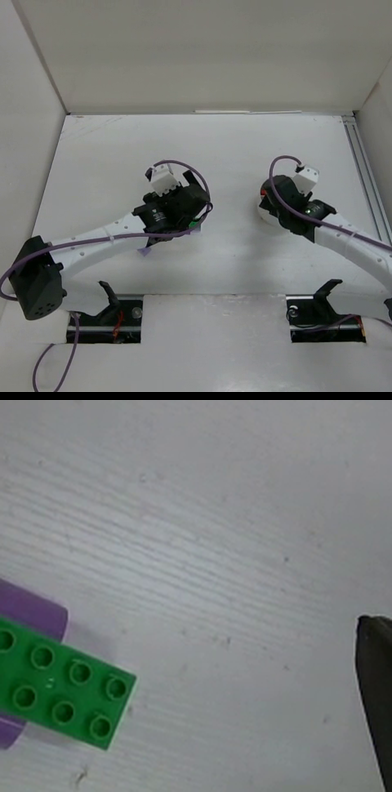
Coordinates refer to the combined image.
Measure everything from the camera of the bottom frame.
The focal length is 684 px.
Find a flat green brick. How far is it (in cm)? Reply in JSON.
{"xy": [46, 684], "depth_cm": 25.5}
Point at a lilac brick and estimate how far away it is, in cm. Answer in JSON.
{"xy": [25, 604], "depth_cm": 27.0}
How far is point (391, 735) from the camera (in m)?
0.127
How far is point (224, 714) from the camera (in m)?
0.317
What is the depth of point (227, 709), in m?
0.318
